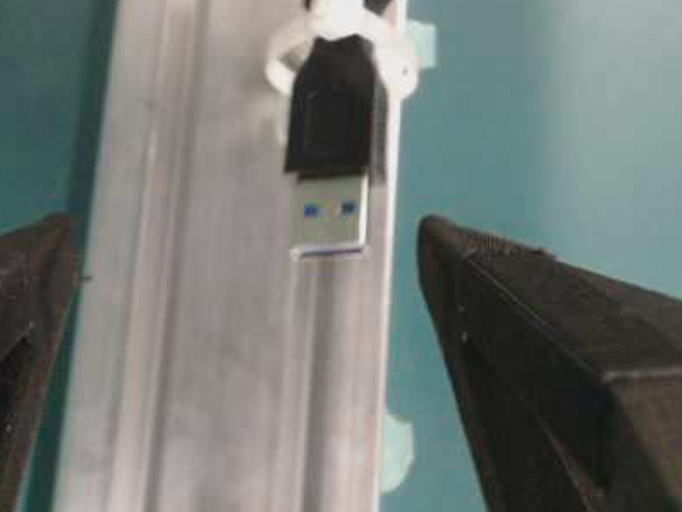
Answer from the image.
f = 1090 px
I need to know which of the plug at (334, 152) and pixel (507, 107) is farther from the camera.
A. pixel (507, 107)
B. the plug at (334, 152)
A
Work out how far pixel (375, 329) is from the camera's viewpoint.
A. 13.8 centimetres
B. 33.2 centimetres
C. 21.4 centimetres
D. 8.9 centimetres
C
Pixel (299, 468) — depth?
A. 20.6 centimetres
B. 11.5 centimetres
A
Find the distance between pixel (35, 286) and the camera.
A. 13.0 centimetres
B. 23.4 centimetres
A
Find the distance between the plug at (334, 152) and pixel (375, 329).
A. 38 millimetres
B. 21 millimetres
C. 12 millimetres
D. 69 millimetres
D
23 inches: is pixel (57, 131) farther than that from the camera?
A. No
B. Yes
A
